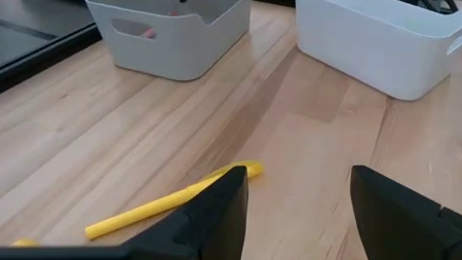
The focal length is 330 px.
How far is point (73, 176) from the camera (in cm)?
27.6
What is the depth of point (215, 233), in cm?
6.7
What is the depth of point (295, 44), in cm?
46.6
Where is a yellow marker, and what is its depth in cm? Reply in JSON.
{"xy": [106, 228], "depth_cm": 23.4}
